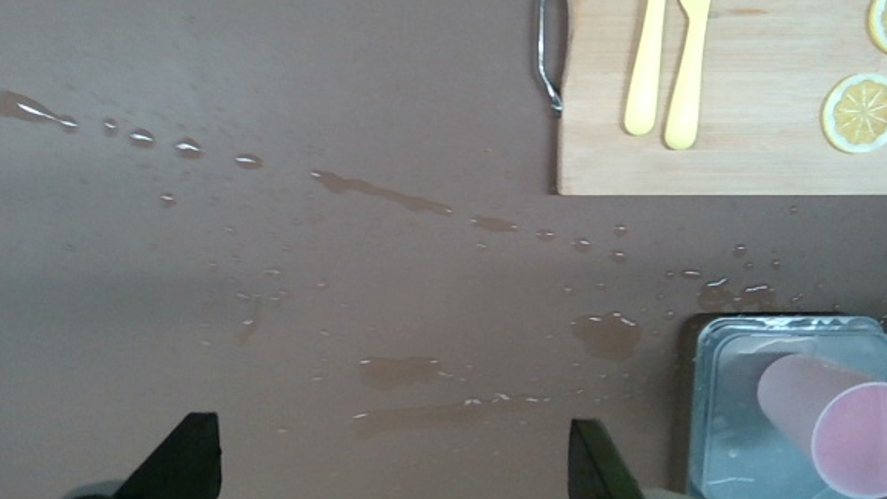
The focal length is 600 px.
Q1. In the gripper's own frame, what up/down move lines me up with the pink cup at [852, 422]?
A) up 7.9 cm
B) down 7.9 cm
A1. B

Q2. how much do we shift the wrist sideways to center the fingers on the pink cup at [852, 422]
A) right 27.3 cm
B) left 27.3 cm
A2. A

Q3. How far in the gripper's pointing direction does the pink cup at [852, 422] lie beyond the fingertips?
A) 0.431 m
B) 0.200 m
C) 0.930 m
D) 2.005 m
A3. B

